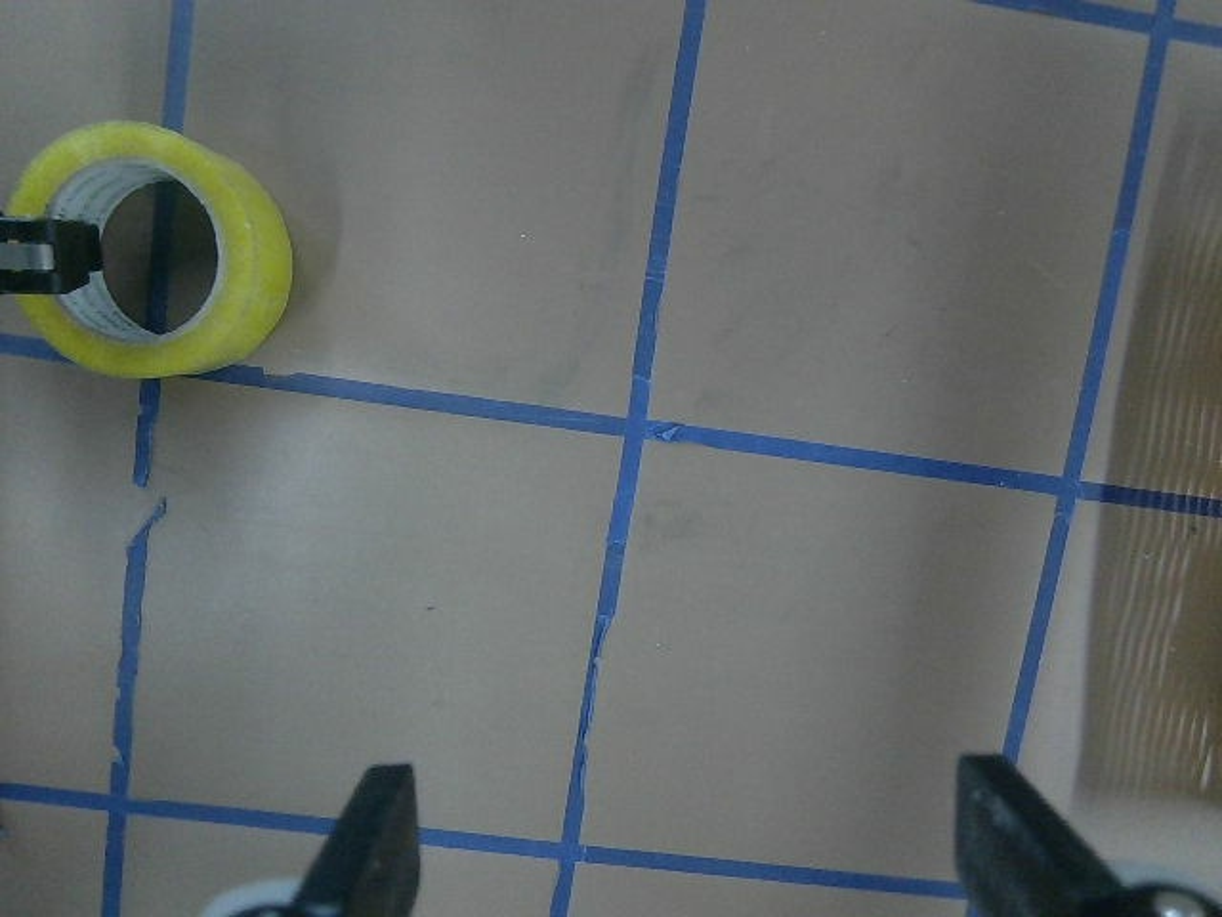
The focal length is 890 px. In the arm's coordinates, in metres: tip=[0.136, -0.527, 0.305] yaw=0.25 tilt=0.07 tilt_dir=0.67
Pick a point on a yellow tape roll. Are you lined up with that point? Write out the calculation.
Yellow tape roll: at (83, 176)
Where the gripper would land: (607, 527)
Error right in the image ≈ -0.228 m
Error up in the image ≈ 0.170 m
Image right, in the arm's axes = (cos(yaw), sin(yaw)) = (cos(0.25), sin(0.25)) = (0.969, 0.247)
Image up, in the arm's axes = (-sin(yaw), cos(yaw)) = (-0.247, 0.969)
Move = error right × image right + error up × image up = -0.228 × (0.969, 0.247) + 0.170 × (-0.247, 0.969) = (-0.263, 0.108) m
Goal = tip + move = (0.136, -0.527) + (-0.263, 0.108) = (-0.127, -0.419) m
Distance to move = √((-0.263)² + 0.108²) = 0.284 m
Lined up (within 0.02 m)? 0.284 ≥ 0.02, so no
